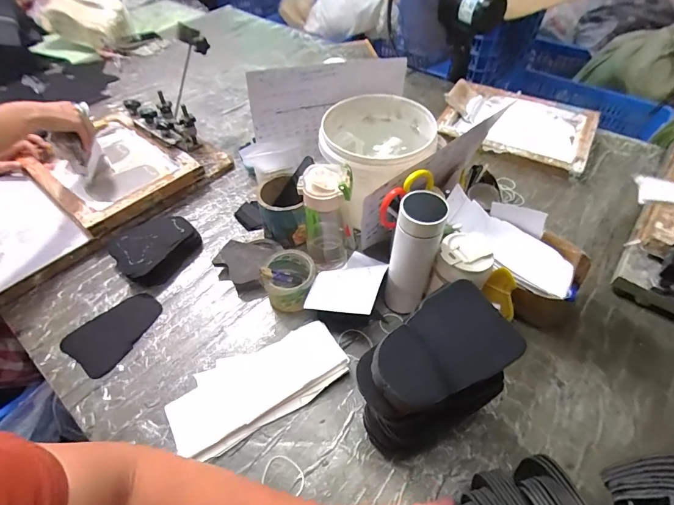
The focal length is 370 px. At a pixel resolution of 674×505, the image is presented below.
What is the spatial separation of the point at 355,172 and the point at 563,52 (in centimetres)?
174.5

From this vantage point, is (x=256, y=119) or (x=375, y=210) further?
(x=256, y=119)

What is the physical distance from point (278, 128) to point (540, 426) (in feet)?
2.231

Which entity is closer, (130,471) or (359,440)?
(130,471)

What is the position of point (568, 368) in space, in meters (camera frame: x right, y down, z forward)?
(0.360, 0.181, 0.572)

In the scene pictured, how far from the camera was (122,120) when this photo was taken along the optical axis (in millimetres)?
898

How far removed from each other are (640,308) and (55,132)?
108.9 centimetres

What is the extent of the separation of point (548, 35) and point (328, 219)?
5.928 ft

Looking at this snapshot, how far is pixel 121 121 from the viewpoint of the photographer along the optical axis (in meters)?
0.901

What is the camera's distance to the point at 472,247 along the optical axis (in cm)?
54.4

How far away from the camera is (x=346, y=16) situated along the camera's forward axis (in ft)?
7.651

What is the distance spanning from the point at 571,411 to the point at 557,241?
10.67 inches

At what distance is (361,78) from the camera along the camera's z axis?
72.7cm

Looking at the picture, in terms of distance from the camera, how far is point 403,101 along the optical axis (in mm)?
708

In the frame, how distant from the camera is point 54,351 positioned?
59.5 centimetres

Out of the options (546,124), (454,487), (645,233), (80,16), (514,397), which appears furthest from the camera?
(80,16)

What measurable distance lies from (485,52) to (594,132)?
516 millimetres

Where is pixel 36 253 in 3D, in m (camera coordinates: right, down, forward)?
(-0.572, 0.002, 0.701)

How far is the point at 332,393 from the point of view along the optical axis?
55.7 centimetres

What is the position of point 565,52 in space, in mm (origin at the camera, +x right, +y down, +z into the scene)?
(1094, -959, 1763)

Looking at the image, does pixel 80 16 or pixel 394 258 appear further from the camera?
pixel 80 16

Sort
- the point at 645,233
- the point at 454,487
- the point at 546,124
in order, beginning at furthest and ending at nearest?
1. the point at 546,124
2. the point at 645,233
3. the point at 454,487

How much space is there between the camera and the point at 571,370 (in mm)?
571
